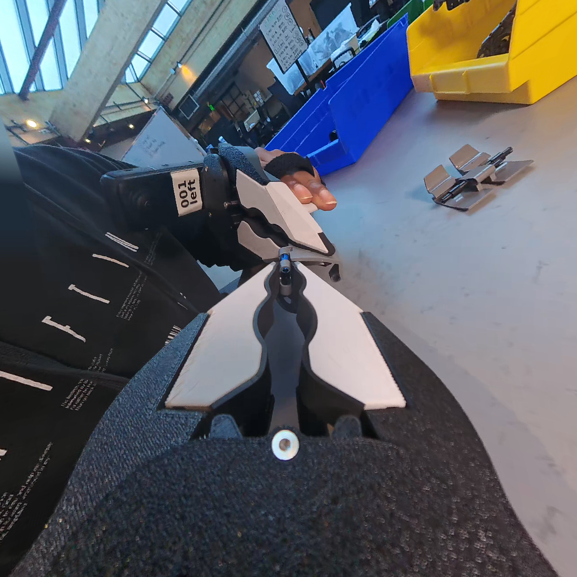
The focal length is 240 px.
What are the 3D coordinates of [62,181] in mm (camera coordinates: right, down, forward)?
(-254, -120, 272)

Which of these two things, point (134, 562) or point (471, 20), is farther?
point (471, 20)

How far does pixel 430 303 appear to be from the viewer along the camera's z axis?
0.17 m

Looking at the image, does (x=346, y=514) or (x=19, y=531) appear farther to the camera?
(x=19, y=531)

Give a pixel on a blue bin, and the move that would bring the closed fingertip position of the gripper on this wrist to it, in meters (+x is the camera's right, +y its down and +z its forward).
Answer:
(352, 109), offset (0.104, -0.273, 0.237)

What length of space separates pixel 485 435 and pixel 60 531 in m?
0.15

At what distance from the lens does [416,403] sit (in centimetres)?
6.4

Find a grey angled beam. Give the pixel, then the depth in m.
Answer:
[315, 261], 0.154 m

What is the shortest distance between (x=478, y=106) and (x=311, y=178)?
0.869 feet

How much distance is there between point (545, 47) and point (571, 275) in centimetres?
21.6

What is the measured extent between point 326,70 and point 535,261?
293.9 centimetres

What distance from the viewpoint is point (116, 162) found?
0.35m

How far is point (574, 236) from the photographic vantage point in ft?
0.46

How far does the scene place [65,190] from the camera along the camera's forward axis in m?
0.27

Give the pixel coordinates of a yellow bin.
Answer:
(487,56)

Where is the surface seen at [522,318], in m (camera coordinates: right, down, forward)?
(0.126, 0.016, 0.131)

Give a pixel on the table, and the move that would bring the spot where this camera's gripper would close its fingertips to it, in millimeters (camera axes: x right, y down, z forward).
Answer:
(437, 312), offset (100, 30, 10)

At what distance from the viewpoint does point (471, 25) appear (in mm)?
325

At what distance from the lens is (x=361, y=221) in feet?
0.96

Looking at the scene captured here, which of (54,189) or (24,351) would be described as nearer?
(24,351)

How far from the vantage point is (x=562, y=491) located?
0.09 metres
